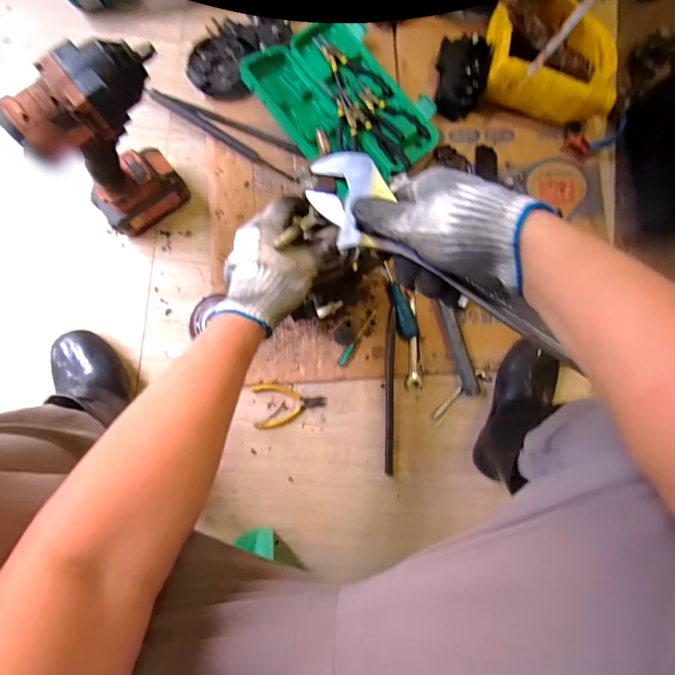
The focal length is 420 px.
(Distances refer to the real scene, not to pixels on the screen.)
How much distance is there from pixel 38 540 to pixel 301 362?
46.4cm

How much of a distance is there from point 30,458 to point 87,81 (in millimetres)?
371

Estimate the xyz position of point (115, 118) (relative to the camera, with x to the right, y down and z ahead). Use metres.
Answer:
(-0.247, -0.244, 0.466)

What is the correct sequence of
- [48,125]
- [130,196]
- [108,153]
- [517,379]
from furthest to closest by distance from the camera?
[517,379] > [130,196] > [108,153] > [48,125]

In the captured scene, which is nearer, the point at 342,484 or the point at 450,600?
the point at 450,600

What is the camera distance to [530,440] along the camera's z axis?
0.517 m

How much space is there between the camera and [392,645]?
0.956 feet

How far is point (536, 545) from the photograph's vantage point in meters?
0.308

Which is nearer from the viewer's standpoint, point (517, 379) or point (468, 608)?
point (468, 608)

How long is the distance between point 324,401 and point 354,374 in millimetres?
66

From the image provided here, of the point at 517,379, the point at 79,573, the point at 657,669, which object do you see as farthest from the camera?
the point at 517,379

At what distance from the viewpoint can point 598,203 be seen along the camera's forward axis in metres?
0.741

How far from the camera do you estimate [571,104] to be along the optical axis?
0.674m

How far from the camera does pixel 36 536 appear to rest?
24.5 cm

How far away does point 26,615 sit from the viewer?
210 mm

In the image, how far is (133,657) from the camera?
0.250 metres

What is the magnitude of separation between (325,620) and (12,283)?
1.280m

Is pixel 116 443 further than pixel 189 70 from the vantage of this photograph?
No

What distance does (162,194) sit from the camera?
0.633 m

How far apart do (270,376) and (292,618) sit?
1.329 feet

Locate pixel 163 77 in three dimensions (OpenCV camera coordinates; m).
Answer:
(-0.298, -0.445, 0.717)

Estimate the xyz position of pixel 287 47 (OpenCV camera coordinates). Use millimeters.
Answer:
(-85, -487, 703)

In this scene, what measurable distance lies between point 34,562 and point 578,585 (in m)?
0.349
